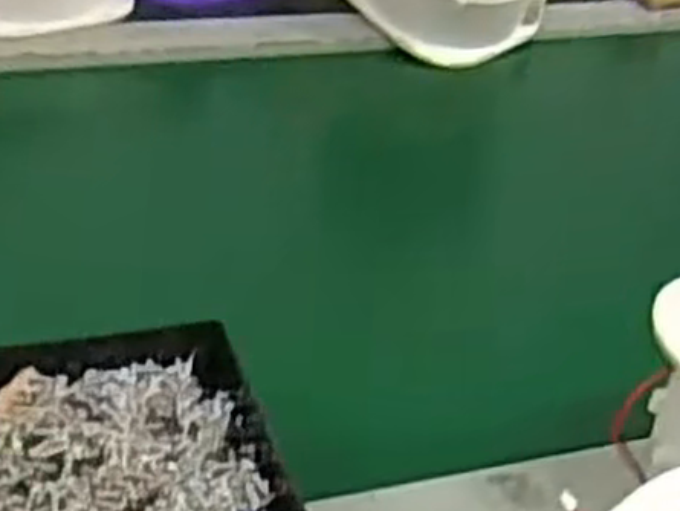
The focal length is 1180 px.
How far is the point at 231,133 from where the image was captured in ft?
3.762

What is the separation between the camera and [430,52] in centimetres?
86.8

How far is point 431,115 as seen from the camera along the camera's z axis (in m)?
1.232

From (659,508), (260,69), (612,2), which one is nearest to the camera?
(659,508)

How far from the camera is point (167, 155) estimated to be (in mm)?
1117

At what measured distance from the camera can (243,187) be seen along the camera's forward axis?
3.882 feet

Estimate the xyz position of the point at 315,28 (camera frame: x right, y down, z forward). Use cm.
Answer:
(-1.8, -16.6, 86.7)

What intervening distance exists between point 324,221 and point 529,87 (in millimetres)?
277

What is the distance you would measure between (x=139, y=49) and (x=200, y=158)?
354 mm

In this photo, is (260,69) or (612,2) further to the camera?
(260,69)

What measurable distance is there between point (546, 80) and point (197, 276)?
0.454 metres

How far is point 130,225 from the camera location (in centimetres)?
112.7

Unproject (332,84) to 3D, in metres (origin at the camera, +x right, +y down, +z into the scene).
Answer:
(-0.008, -0.169, 1.176)

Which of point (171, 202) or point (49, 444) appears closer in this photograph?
point (49, 444)

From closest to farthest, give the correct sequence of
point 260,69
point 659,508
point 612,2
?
point 659,508 < point 612,2 < point 260,69

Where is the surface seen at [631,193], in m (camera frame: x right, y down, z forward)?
(0.400, -0.085, 1.638)

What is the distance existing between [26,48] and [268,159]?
43.1 centimetres

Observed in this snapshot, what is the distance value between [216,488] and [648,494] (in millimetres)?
141

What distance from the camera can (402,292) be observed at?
1.322 meters

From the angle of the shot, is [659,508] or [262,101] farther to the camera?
[262,101]

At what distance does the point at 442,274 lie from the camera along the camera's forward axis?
1.345 meters

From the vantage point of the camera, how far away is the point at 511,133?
4.398 ft

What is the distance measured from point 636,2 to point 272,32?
317 mm
